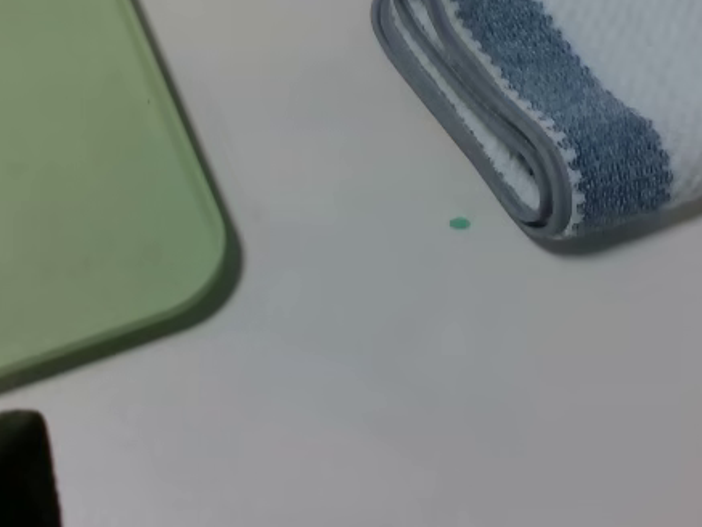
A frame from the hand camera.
Query: the depth at the spot at (413, 240)? Measure in m. Round it. Format: JSON
Result: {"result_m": 0.40}
Query: 0.15 meters: is the spot at (225, 381) farther than that from the camera? Format: JSON
Result: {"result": true}
Query: From the camera's point of view, how much farther is the spot at (627, 65) than the spot at (302, 424)? Measure in m. Round it. Format: JSON
Result: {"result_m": 0.06}
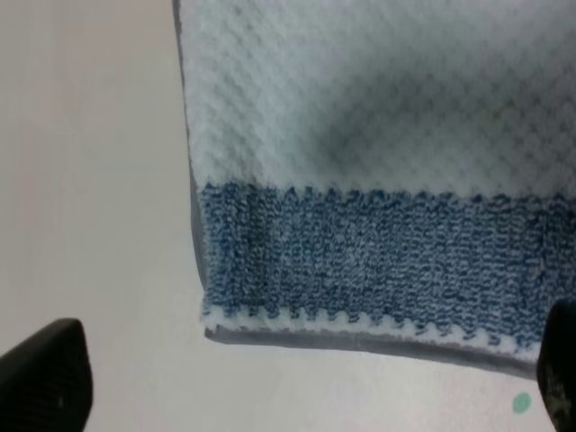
Query: the depth at the spot at (185, 260)? Measure in m. Round it. Format: JSON
Result: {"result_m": 0.25}
Query: 0.09 meters: is the spot at (414, 257) farther than that from the camera? Format: JSON
Result: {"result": true}
Query: From the camera's point of view, how much farther is the spot at (70, 54) than the spot at (468, 368)? Measure in m. Round it. Format: JSON
Result: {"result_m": 0.05}
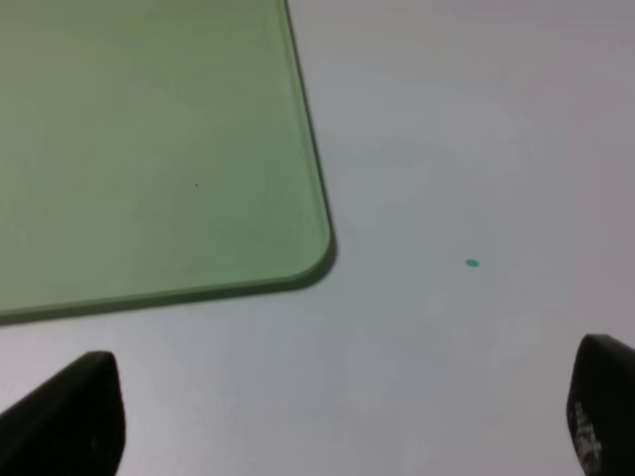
Query: the depth at the spot at (521, 451)? Measure in m. Round it. Format: JSON
Result: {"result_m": 0.34}
Query: 0.22 meters: is the spot at (15, 142) farther than that from the camera? Format: JSON
Result: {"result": true}
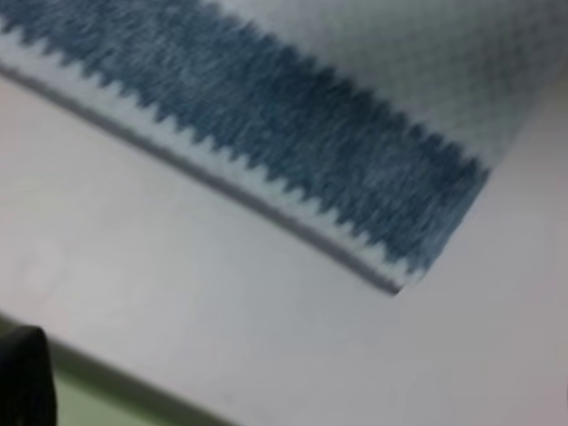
Query: the depth at the spot at (180, 101)? Measure in m. Round it. Format: JSON
Result: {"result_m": 0.25}
Query: 0.5 meters: is the spot at (546, 176) farther than that from the camera? Format: JSON
Result: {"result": false}
